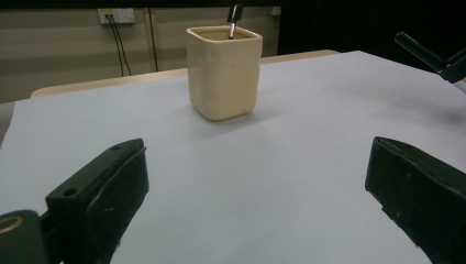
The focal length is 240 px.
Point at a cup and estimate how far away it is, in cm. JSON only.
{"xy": [223, 70], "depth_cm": 28.5}
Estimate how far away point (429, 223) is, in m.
0.067
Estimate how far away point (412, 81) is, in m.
0.502
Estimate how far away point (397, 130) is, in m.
0.338
